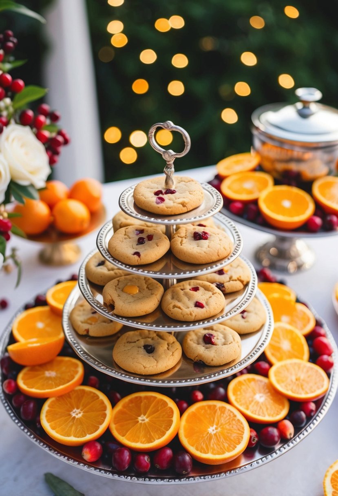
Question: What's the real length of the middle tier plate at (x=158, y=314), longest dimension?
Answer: about 17.5 centimetres

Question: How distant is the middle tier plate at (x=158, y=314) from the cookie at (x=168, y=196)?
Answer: about 12.9 centimetres

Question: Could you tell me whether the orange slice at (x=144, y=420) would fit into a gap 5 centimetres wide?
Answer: no

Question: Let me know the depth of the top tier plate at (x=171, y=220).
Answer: about 80.8 centimetres

